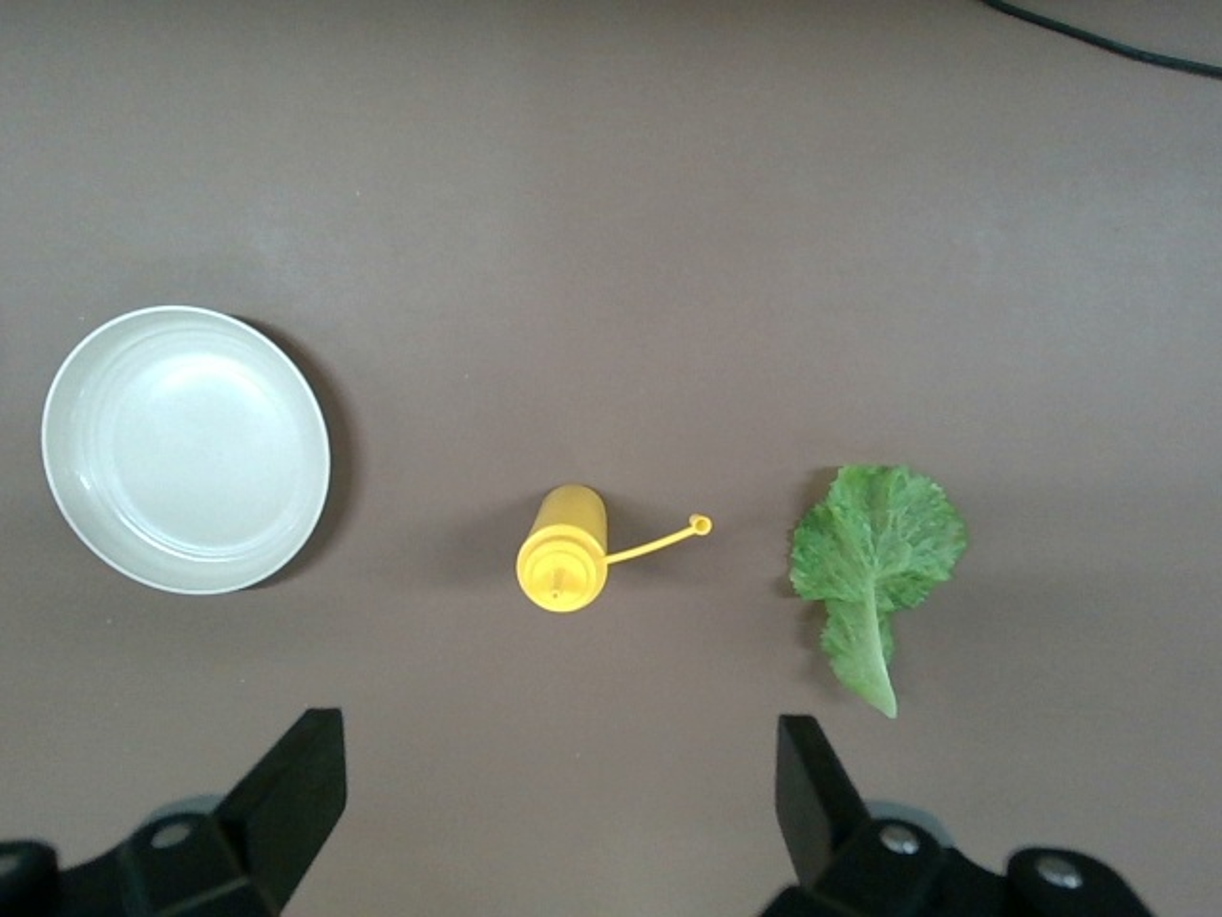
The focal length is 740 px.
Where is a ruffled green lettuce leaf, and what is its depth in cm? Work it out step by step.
Location: (873, 564)
Opposite edges: (829, 661), (908, 469)
Size in pixels = sqrt((908 - 829)**2 + (661 - 469)**2) = 208 px
Real size ~ 14.6 cm
Depth = focal length * real size / size in pixels = 740 * 14.6 / 208 = 51.9 cm
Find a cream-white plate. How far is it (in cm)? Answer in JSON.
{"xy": [186, 449], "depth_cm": 51.9}
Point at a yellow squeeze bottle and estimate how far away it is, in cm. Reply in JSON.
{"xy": [560, 554], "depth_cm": 37.9}
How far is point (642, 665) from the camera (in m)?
0.544
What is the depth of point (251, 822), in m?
0.113
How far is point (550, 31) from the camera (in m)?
0.477
